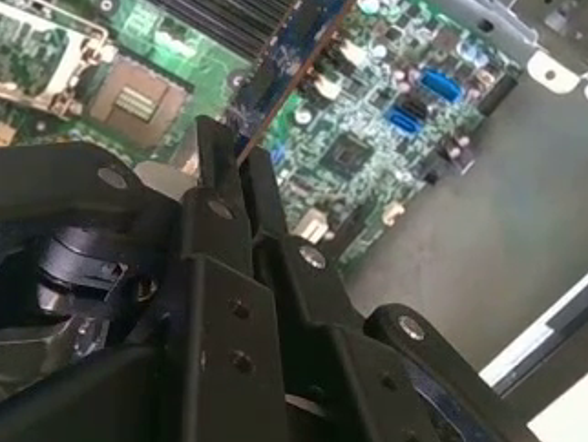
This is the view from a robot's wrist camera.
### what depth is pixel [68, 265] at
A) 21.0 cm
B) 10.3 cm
B

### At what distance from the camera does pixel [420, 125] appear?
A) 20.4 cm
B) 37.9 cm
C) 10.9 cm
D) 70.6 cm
B

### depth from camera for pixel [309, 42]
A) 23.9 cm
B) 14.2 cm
B

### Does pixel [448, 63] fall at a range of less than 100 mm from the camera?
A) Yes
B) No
B

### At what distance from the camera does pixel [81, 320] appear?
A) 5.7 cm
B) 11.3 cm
B

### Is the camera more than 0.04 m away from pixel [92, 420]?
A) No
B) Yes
B

